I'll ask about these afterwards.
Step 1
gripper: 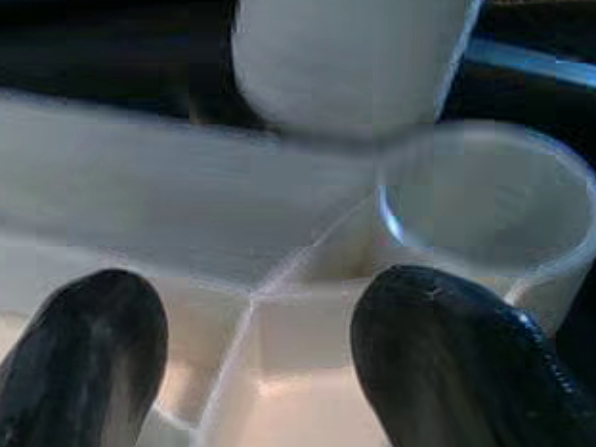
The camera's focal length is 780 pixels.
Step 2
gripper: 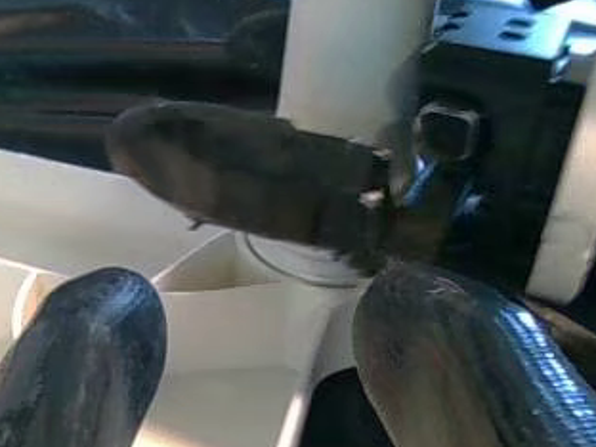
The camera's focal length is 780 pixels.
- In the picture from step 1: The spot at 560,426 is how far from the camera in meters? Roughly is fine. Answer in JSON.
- {"answer_m": 0.07}
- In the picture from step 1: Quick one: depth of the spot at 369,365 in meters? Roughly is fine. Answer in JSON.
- {"answer_m": 0.10}
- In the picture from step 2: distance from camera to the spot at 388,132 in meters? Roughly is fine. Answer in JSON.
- {"answer_m": 0.17}
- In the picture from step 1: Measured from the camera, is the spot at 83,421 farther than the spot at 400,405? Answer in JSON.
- {"answer": false}
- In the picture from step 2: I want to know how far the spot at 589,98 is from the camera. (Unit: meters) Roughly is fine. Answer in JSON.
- {"answer_m": 0.14}
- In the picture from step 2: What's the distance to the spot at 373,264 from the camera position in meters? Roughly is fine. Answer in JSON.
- {"answer_m": 0.17}
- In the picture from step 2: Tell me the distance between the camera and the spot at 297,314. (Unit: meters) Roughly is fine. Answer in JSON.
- {"answer_m": 0.18}
